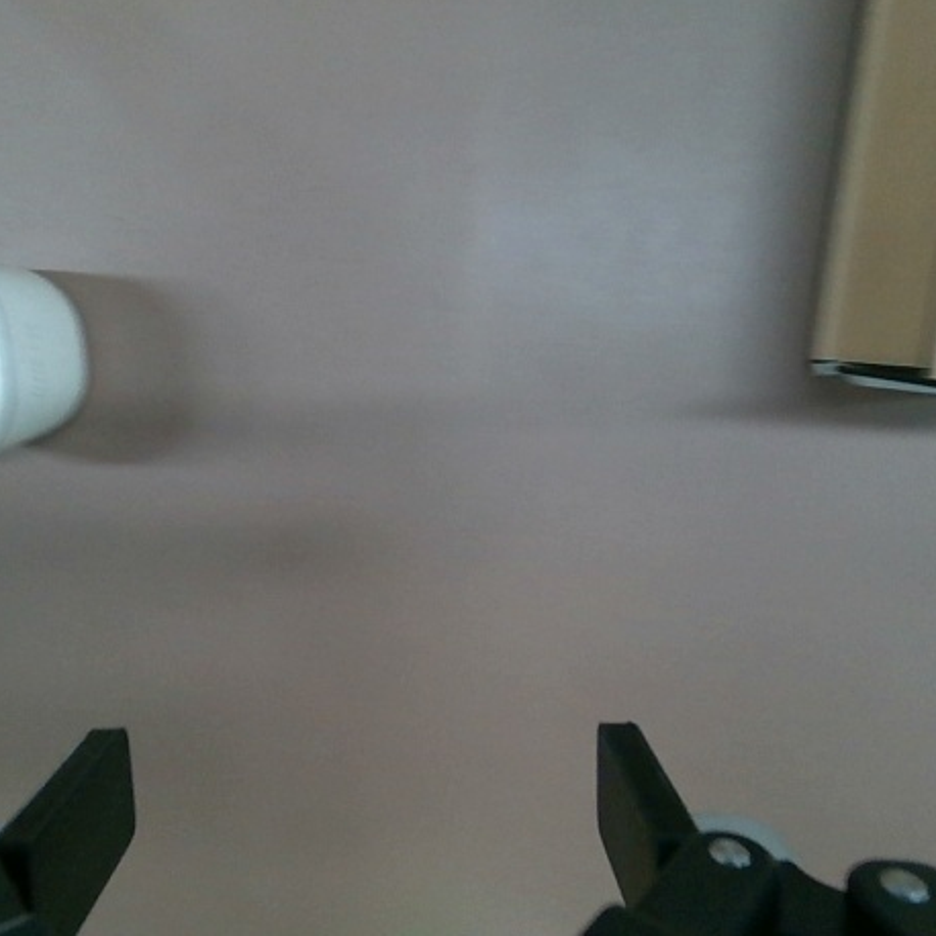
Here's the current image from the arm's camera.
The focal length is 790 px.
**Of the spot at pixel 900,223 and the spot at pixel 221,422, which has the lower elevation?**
spot at pixel 221,422

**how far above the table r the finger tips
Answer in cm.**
43.6

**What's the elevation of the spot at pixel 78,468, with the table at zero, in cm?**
0.0

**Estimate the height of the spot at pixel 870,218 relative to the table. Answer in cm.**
3.4

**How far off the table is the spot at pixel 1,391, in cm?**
12.2

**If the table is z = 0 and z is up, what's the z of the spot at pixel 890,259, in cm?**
6.2

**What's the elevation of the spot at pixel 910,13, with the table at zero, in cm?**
4.4

